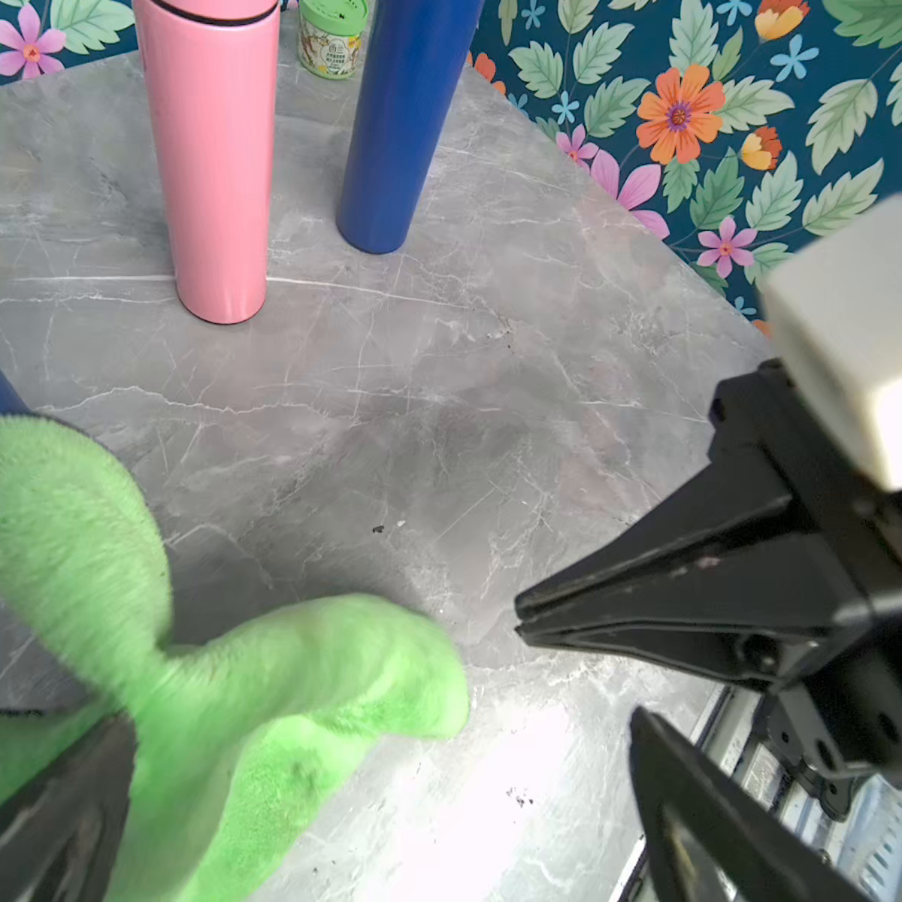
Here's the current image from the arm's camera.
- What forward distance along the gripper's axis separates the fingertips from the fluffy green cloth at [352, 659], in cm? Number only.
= 8.5
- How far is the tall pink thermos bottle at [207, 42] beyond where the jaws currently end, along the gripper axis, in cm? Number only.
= 20.7
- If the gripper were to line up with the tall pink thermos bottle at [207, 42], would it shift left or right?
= left
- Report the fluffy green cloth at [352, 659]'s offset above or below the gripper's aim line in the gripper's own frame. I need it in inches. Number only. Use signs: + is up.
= -2.9
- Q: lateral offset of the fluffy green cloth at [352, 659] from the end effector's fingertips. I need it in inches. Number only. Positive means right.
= -0.6
